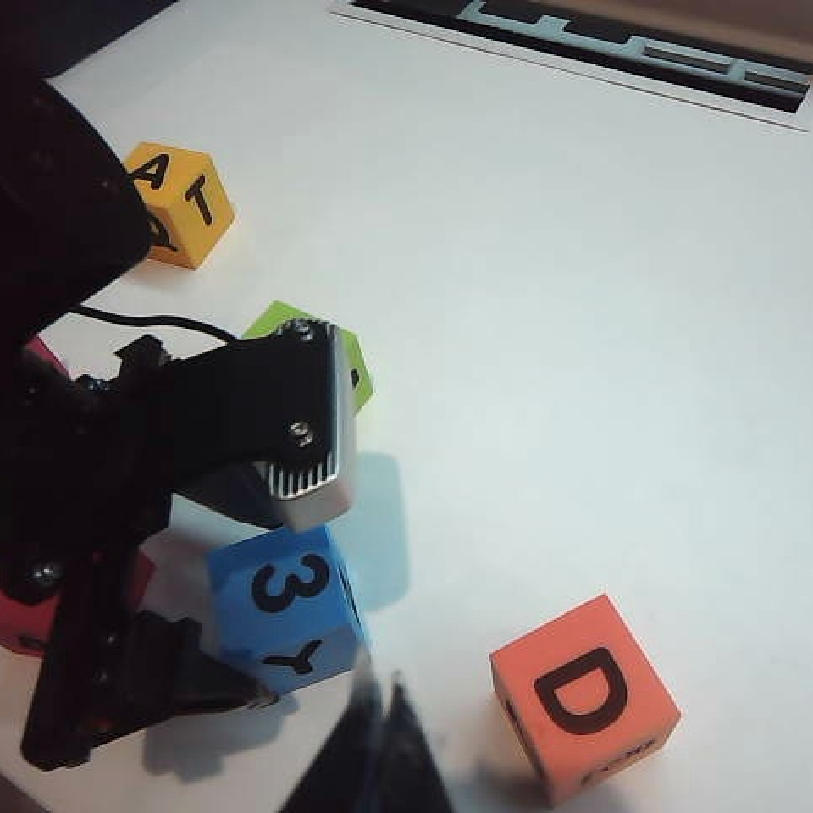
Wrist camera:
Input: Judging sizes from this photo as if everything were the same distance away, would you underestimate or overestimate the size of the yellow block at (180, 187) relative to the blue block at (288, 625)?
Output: underestimate
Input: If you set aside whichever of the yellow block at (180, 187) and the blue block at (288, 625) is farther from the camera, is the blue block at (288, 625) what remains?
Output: yes
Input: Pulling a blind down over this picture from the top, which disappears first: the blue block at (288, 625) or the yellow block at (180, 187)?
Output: the yellow block
